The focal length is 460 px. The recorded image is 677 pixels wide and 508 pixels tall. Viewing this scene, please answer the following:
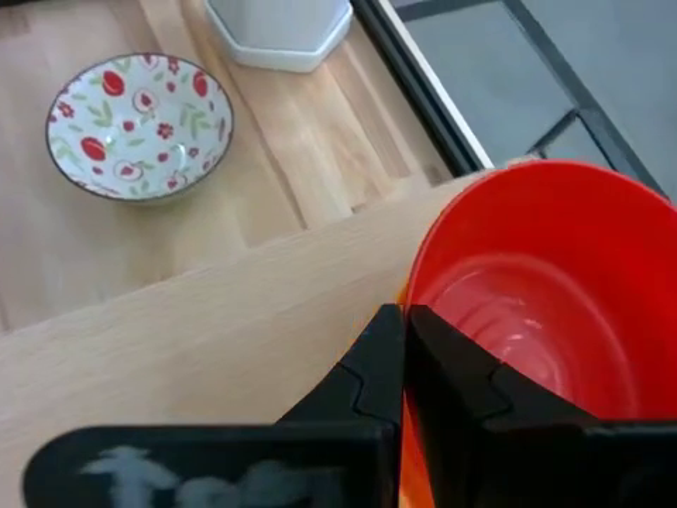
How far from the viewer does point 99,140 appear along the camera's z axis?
1.137 feet

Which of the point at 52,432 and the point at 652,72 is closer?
the point at 52,432

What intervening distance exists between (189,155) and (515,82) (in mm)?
1525

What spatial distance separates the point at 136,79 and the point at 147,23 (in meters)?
0.105

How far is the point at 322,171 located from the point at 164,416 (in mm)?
252

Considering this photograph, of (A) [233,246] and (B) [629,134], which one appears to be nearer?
(A) [233,246]

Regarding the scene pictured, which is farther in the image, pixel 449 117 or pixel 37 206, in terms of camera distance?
pixel 449 117

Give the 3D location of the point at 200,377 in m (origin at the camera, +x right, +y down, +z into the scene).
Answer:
(-0.052, 0.047, 0.180)

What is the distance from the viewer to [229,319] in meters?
0.190

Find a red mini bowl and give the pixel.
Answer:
(598, 295)

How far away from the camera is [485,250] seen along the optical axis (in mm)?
154

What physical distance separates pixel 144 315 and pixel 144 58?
9.31 inches

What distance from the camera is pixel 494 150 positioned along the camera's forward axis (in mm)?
1473

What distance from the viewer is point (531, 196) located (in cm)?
14.2

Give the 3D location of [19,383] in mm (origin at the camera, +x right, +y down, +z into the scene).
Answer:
(-117, 47, 175)

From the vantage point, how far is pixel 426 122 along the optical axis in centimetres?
41.1

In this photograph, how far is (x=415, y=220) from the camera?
213 mm

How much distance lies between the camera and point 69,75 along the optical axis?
1.282 ft
